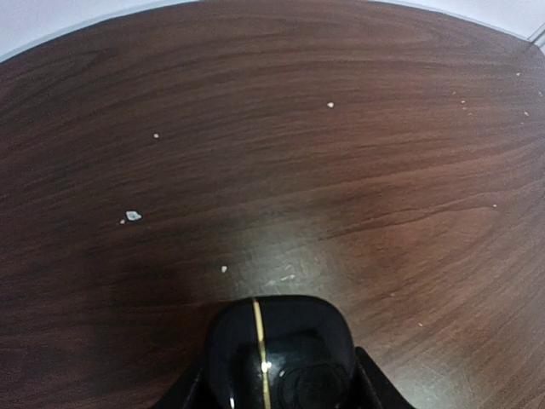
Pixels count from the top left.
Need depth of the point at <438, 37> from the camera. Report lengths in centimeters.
24.4 centimetres
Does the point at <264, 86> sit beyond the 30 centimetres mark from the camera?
nope
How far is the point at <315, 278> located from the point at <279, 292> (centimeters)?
2.0 centimetres
